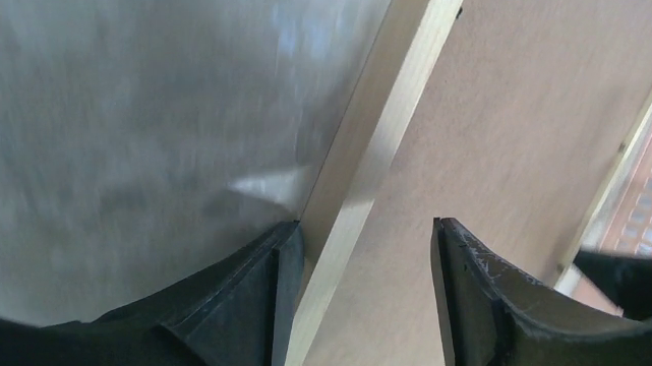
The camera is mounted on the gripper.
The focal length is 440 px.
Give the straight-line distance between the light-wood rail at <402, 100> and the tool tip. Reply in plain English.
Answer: Around 44 mm to the light-wood rail at <402, 100>.
